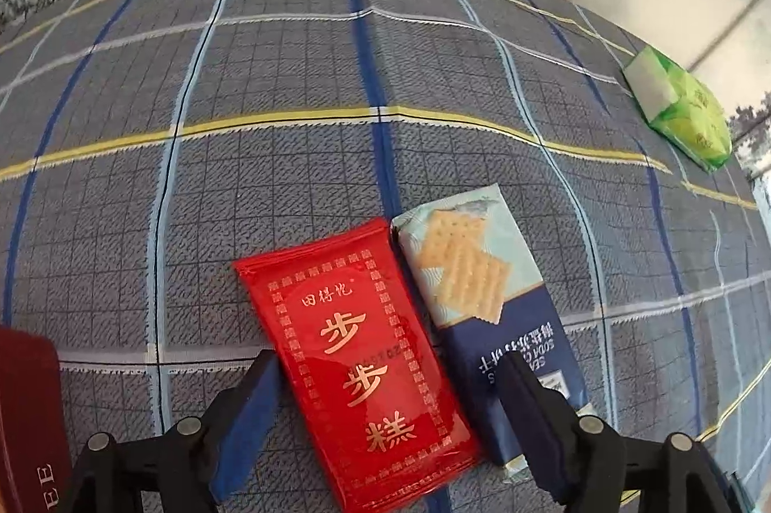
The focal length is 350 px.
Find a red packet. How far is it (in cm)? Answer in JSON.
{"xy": [387, 424], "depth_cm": 11.0}
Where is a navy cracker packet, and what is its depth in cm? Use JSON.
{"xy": [477, 275], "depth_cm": 13.2}
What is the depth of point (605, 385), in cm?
14.8
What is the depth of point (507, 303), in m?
0.131
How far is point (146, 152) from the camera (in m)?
0.134
